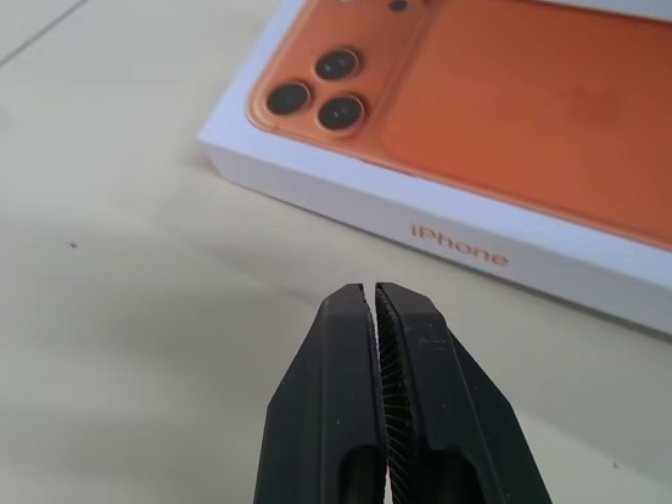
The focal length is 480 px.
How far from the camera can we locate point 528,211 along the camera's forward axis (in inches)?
5.32

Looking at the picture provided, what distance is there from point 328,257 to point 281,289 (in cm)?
1.8

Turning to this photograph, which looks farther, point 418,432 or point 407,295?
point 407,295

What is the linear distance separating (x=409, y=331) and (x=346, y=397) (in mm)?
16

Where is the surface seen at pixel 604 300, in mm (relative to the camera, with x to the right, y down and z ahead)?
(76, 14, 136)

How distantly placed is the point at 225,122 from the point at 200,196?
0.03 m

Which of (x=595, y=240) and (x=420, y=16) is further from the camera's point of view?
(x=420, y=16)

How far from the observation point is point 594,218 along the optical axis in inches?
5.18

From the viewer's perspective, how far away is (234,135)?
0.530ft

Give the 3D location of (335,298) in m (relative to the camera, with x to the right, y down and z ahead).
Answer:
(0.000, 0.009, 0.088)

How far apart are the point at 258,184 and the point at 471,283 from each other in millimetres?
79

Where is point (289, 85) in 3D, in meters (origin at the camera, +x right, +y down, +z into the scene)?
(-0.016, -0.057, 0.165)

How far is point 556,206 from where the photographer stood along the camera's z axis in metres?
0.14

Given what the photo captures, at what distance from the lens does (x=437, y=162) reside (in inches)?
5.74

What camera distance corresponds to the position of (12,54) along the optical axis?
227 millimetres

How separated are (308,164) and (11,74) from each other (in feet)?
0.55

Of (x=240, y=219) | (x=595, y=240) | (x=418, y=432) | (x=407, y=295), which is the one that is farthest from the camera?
(x=240, y=219)

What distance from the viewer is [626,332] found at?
139 millimetres

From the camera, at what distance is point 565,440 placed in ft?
0.42

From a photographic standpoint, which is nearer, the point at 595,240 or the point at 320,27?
the point at 595,240

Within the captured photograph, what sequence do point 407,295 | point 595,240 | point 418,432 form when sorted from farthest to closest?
point 595,240 > point 407,295 > point 418,432

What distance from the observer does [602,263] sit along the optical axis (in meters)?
0.13

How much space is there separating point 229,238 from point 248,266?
0.045 feet
